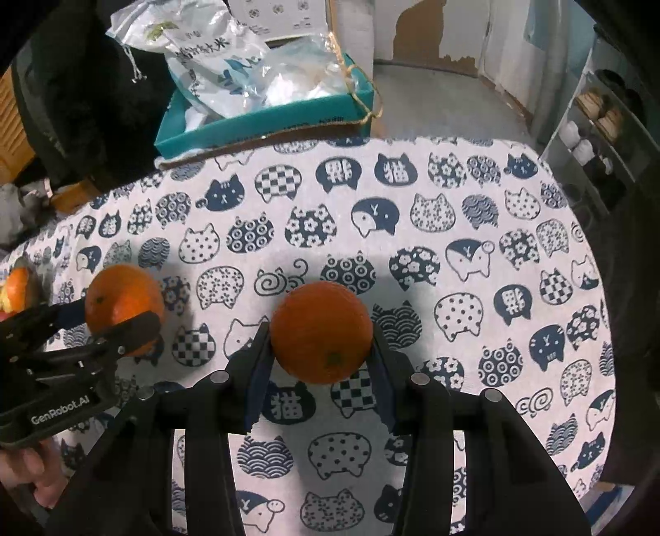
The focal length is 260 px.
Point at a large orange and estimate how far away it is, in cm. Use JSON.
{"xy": [321, 330], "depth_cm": 9.0}
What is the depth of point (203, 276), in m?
0.196
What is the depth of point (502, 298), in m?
0.163
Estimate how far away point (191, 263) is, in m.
0.200
